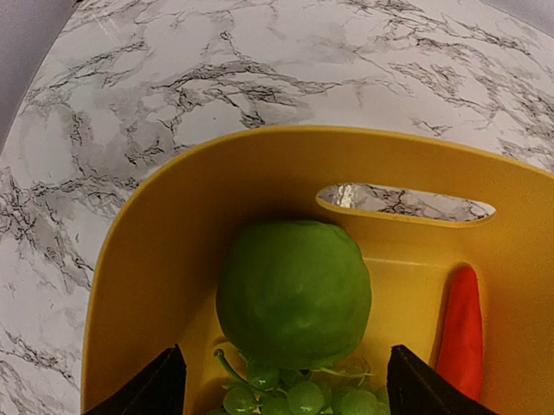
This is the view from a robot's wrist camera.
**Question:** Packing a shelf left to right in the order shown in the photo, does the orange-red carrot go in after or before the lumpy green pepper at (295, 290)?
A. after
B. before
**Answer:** A.

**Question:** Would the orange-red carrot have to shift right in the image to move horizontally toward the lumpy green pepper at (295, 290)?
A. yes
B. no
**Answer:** B.

